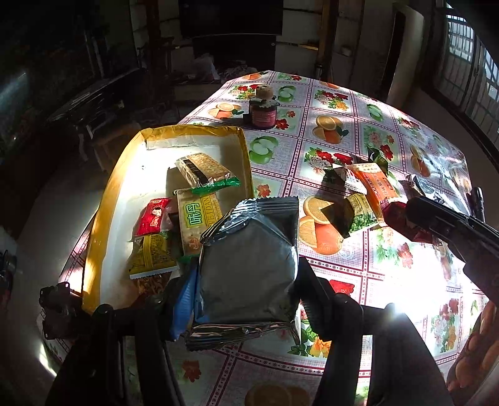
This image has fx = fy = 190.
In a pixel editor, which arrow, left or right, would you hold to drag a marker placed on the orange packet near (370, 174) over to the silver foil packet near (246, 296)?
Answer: left
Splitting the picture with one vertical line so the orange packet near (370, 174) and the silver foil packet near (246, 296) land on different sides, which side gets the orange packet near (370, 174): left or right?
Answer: right
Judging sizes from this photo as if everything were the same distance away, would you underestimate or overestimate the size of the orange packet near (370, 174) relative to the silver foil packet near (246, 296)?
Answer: underestimate
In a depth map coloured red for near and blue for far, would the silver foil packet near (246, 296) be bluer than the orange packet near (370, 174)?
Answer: no
